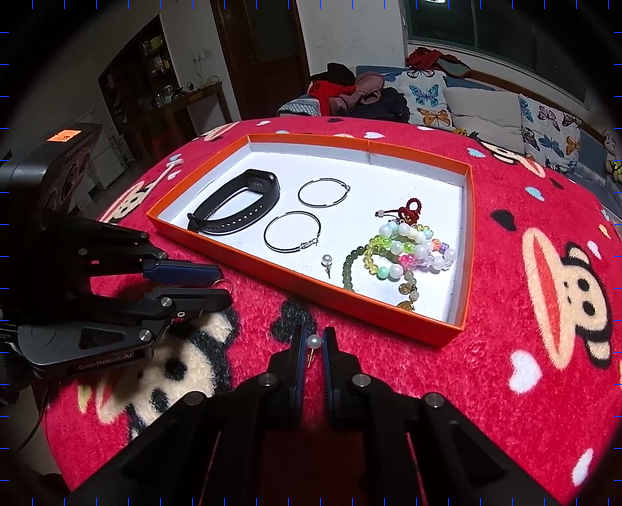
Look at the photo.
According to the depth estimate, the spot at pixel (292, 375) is 8.4 centimeters from the camera.
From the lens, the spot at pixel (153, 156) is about 217.2 centimeters away.
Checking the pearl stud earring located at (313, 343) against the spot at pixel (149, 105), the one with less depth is the pearl stud earring located at (313, 343).
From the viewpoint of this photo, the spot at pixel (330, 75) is 111.8 centimeters away.
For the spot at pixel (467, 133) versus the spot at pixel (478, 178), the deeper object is the spot at pixel (467, 133).
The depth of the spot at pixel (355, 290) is 15.7 centimeters.
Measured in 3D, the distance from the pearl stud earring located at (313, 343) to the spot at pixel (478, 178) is 27.2 centimeters.
